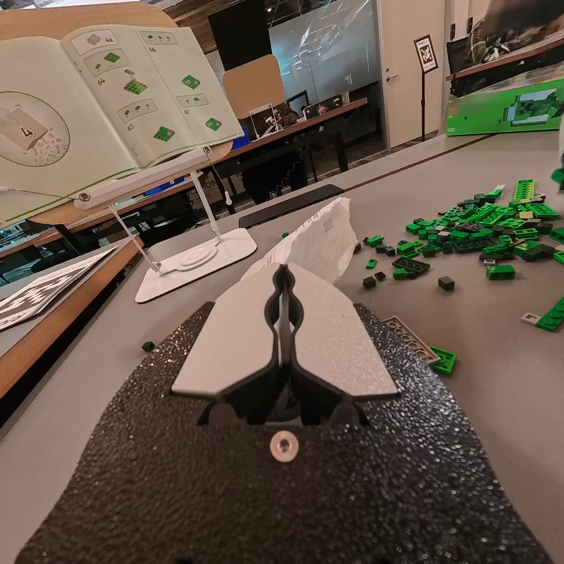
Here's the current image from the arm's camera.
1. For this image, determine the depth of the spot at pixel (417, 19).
10.2 ft
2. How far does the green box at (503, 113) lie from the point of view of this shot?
1.6 ft
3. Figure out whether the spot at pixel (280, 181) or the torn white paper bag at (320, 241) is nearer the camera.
the torn white paper bag at (320, 241)
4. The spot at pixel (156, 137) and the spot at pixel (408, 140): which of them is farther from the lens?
the spot at pixel (408, 140)
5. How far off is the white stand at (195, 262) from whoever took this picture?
1.4 ft
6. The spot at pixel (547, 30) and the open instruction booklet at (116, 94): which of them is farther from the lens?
the spot at pixel (547, 30)
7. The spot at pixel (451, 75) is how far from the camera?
6.9 ft
